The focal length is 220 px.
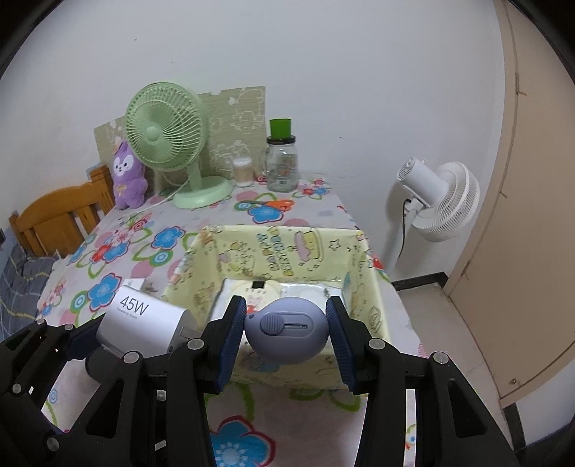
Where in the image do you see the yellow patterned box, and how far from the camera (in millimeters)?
[288,248], 267 millimeters

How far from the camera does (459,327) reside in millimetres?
922

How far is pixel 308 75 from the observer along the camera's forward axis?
1.608 feet

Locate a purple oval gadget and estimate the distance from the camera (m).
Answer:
(286,332), 0.107 m

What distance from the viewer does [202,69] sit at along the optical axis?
1.446ft

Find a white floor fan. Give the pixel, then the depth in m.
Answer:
(442,198), 0.542 m

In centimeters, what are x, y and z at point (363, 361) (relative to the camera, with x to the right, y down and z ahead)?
(2.9, 4.2, 7.0)

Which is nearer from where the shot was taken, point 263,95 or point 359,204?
point 263,95

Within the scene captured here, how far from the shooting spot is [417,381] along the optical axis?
0.06 m

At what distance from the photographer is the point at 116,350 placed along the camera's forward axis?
0.297 feet

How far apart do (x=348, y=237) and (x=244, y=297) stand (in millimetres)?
150

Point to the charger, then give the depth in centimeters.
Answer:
(138,322), 10.3 centimeters

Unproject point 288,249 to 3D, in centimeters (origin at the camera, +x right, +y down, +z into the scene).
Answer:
(0.3, 0.5, 26.8)

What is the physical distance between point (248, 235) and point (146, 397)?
219mm

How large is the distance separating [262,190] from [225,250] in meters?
0.33

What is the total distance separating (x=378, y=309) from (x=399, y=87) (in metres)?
0.72

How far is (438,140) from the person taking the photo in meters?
0.62

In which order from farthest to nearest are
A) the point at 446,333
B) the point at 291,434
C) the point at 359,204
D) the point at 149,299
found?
the point at 446,333 → the point at 359,204 → the point at 291,434 → the point at 149,299

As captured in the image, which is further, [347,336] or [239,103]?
[239,103]

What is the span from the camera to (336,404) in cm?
18.1

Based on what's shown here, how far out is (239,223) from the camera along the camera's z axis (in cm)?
45.3
